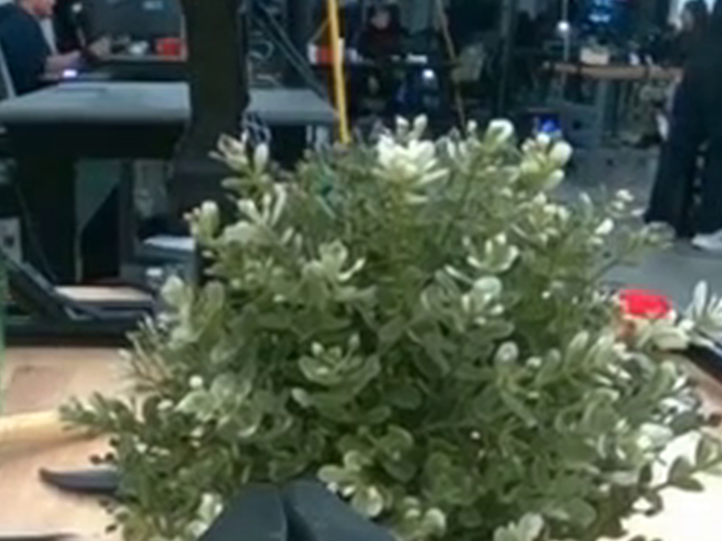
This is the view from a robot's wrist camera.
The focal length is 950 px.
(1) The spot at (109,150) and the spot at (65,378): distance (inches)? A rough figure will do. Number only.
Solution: 23
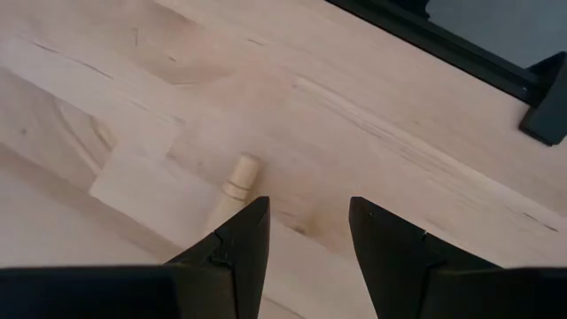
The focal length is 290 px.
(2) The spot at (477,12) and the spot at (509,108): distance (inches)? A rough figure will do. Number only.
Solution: 3
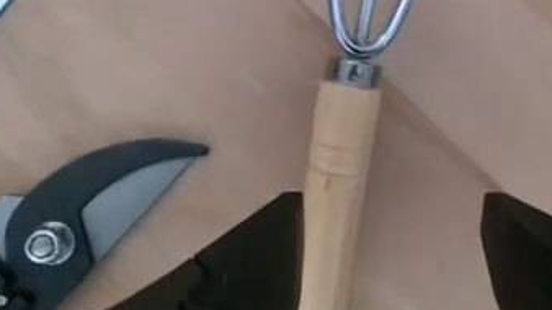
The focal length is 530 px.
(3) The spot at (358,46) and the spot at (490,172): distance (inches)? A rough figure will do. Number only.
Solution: 2
